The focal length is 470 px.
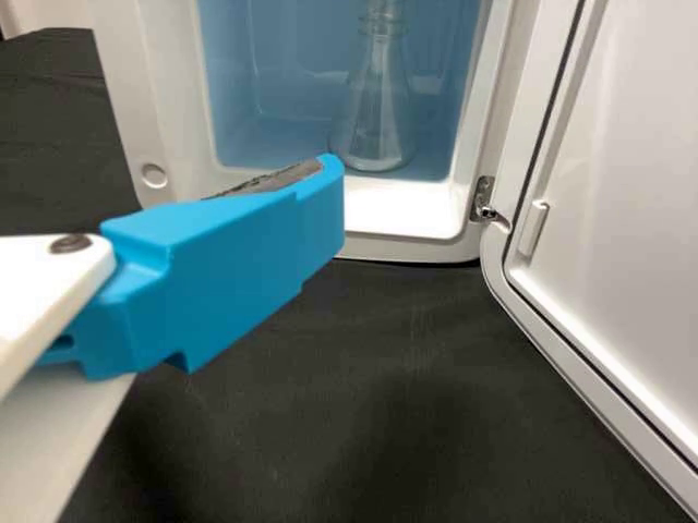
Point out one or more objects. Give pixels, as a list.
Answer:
- flask (375, 98)

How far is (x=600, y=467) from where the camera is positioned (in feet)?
0.764

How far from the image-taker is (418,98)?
19.25 inches

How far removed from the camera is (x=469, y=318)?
0.314 m

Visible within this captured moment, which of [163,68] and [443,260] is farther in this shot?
[443,260]

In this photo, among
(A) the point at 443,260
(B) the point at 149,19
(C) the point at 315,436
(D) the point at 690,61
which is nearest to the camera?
(D) the point at 690,61

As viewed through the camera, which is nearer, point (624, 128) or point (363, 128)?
point (624, 128)

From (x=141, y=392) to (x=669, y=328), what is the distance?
26.2cm

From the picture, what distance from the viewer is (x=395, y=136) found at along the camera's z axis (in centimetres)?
43.0

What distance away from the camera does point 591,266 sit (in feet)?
0.808

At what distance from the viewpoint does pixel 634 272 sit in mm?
223

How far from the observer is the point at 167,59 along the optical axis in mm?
311

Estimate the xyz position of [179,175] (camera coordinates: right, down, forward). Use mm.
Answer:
(-118, -62, 342)

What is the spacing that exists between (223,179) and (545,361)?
0.279 m

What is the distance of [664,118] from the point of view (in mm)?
198

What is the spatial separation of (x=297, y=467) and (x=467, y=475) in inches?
3.20

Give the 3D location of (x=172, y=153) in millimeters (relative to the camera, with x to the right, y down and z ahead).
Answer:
(-119, -76, 330)

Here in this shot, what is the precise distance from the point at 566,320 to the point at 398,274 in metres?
0.121
